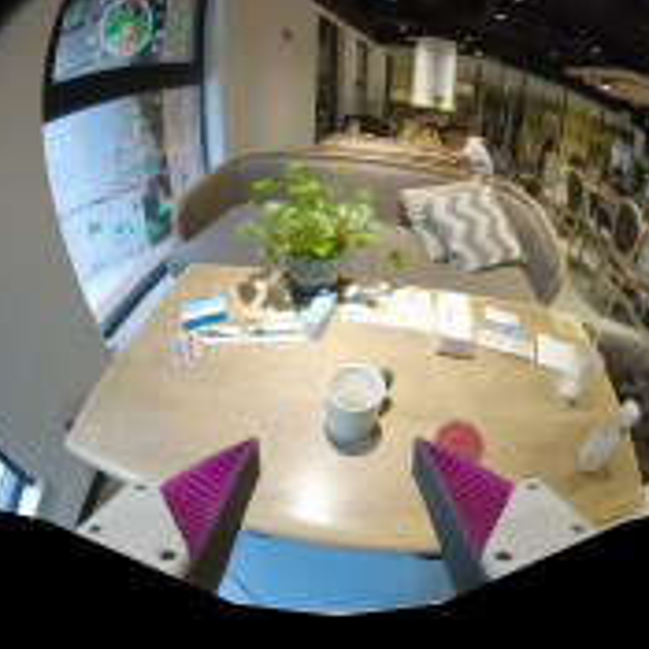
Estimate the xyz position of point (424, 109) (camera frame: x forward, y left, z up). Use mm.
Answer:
(3472, -1305, 2873)

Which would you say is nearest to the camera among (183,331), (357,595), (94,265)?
(183,331)

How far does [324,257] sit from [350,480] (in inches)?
17.61

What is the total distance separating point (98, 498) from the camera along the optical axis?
3.022 feet

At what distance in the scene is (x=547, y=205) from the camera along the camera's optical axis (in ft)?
10.404

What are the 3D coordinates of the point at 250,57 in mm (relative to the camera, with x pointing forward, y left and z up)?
(1565, 526, 1791)

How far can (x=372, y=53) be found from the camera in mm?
4332

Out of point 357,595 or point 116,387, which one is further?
point 357,595

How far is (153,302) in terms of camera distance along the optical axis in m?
1.411

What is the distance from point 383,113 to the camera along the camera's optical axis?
15.963 feet

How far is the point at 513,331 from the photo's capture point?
2.210 feet

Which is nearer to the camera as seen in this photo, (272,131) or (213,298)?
(213,298)

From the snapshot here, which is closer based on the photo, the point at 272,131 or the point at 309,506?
the point at 309,506

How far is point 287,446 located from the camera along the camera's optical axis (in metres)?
0.480

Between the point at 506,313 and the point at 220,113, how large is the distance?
5.937 feet

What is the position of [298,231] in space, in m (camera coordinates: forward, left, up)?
(0.657, 0.055, 0.193)

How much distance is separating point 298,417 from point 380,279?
2.697 feet

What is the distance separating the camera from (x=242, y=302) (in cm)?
71.5

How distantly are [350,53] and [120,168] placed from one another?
428.0 centimetres

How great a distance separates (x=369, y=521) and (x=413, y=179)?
1530 millimetres

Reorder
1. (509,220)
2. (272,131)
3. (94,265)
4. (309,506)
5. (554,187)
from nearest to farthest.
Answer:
(309,506) < (94,265) < (509,220) < (272,131) < (554,187)

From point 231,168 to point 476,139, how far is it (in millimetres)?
2140

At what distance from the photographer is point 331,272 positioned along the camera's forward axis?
730 mm
